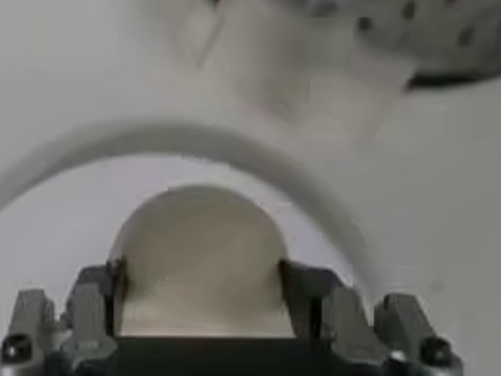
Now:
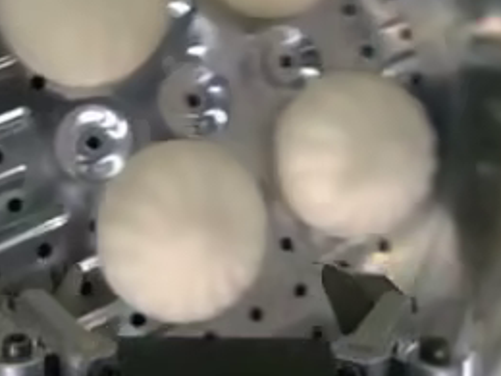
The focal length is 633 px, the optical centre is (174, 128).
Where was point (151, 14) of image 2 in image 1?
out of view
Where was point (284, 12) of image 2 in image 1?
out of view
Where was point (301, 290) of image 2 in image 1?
out of view
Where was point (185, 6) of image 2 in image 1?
out of view
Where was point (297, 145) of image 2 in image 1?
out of view
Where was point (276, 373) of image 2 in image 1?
on the gripper
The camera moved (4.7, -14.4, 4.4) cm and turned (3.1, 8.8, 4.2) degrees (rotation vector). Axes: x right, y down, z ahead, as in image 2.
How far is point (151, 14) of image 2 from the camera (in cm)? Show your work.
In image 1: out of view, so can't triangulate
Estimated depth ≈ 27.1 cm
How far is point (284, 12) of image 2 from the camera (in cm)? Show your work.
In image 1: out of view, so can't triangulate
Estimated depth ≈ 29.4 cm
